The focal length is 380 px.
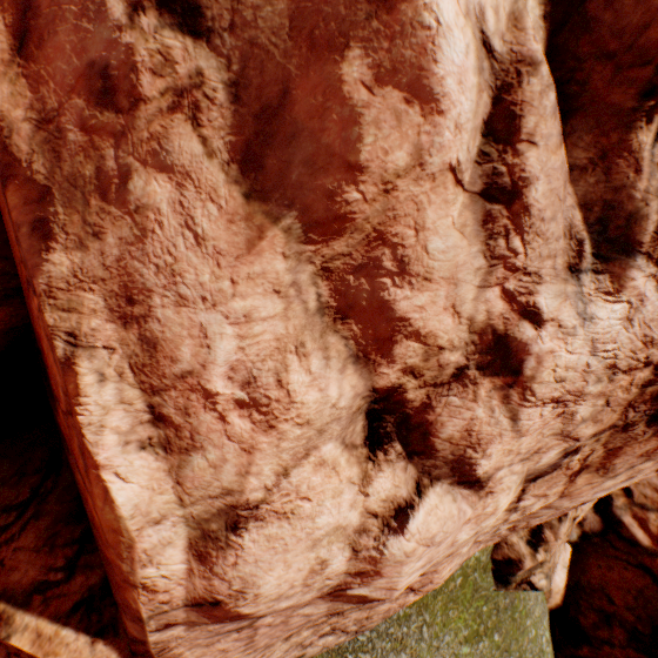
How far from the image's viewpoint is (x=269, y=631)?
2.77 metres

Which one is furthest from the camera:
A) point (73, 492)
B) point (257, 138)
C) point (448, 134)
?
point (73, 492)

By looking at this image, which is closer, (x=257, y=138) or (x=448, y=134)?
(x=448, y=134)

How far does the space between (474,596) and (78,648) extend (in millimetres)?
3803

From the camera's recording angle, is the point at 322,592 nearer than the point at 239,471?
No

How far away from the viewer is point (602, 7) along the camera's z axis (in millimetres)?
1557

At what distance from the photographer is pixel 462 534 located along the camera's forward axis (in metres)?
2.46

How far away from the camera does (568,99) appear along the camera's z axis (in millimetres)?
1722

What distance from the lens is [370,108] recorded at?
1.39 m

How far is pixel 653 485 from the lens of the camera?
5.69m

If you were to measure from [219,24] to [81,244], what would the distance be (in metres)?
1.10

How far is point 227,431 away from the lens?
178 centimetres

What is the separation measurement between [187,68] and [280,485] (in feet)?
6.31

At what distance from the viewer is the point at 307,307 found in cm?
172

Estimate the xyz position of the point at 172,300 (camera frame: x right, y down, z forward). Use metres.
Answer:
(-0.69, -0.13, 1.66)

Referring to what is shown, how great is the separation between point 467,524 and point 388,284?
171 centimetres

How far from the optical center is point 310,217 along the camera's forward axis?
5.06ft

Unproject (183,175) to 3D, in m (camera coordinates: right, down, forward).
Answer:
(-0.62, -0.66, 1.59)

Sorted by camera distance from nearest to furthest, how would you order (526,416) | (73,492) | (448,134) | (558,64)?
(448,134) < (558,64) < (526,416) < (73,492)

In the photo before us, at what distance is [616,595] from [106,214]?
7511 millimetres

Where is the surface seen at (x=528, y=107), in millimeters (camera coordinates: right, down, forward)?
(841, -936, 1538)

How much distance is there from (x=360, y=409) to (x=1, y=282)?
7.22ft

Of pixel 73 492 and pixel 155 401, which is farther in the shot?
pixel 73 492
